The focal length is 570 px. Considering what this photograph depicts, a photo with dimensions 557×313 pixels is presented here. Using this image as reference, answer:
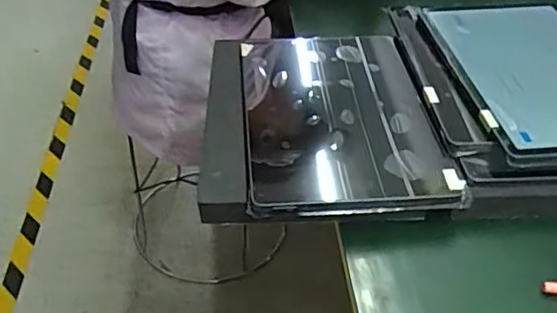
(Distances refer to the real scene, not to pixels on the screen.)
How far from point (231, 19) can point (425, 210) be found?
55.8cm

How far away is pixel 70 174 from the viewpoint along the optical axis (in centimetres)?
166.7

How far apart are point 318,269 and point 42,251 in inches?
28.00

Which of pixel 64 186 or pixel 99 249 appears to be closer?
pixel 99 249

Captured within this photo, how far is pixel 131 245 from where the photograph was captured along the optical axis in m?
1.416

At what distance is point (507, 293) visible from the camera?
423 millimetres

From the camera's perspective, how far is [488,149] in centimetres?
47.5

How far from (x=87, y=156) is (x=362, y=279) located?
4.938ft

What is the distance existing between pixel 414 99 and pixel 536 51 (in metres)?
0.164

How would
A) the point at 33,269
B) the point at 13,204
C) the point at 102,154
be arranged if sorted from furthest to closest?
the point at 102,154 → the point at 13,204 → the point at 33,269

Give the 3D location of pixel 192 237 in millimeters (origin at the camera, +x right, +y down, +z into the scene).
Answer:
(-211, 198, 1389)

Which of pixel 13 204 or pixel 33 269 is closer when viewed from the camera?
pixel 33 269

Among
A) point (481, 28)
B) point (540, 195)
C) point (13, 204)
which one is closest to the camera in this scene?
point (540, 195)

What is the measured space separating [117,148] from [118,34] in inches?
32.33

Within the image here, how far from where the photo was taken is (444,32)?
610mm

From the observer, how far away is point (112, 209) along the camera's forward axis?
149.4 cm

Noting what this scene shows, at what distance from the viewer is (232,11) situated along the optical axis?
0.891 metres

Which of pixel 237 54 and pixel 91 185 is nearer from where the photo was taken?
pixel 237 54

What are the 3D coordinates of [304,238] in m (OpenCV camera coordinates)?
(0.060, 0.188, 1.305)

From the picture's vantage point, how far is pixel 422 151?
1.597 feet

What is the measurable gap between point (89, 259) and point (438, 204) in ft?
3.778

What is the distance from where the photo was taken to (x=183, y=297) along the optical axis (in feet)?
4.246

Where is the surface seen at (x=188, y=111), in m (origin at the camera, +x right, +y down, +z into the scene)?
(-0.148, -0.074, 0.935)
